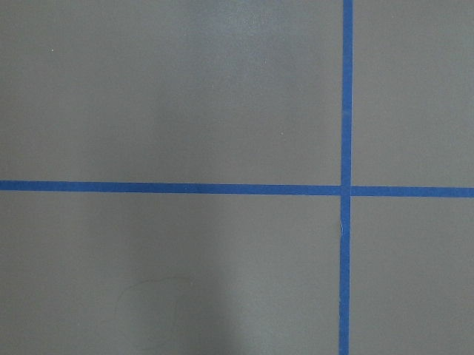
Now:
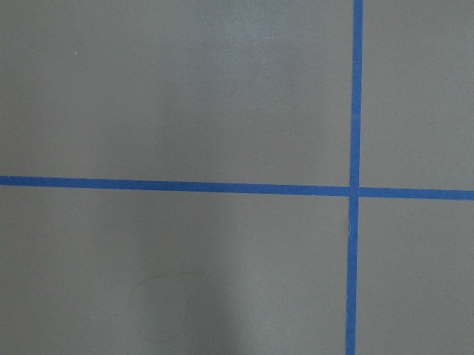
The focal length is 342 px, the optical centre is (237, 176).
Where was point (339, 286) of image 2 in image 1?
[331, 288]
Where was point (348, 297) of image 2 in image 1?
[341, 299]
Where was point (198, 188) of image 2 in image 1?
[184, 189]
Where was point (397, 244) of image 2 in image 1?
[390, 244]
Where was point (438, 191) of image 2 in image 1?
[433, 189]
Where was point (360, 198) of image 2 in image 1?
[352, 197]
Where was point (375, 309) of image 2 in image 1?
[369, 311]
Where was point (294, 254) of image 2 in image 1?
[284, 256]
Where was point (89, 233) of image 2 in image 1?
[72, 238]
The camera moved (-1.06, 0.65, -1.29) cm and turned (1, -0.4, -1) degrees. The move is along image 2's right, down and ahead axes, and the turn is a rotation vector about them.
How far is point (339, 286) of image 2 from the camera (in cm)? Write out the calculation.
In image 1: (331, 288)
Lens distortion: small
Without the rotation = (331, 288) rotated by (-1, 0.4, 1) degrees = (332, 297)
Parallax in y = 297 − 286 = 11 px
Pixels from centre = 297 − 176 = 121 px
Depth = (focal length × move down − pixels from centre × move ahead) / parallax = (342 × 0.65 − 121 × (-1.29)) / 11 = (222.3 − (-156.09)) / 11 = 378.39 / 11 = 34.4 cm
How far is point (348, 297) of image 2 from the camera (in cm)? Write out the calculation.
In image 1: (341, 299)
Lens distortion: small
Without the rotation = (341, 299) rotated by (-1, 0.4, 1) degrees = (342, 308)
Parallax in y = 308 − 297 = 11 px
Pixels from centre = 308 − 176 = 132 px
Depth = (focal length × move down − pixels from centre × move ahead) / parallax = (342 × 0.65 − 132 × (-1.29)) / 11 = (222.3 − (-170.28)) / 11 = 392.58 / 11 = 35.7 cm
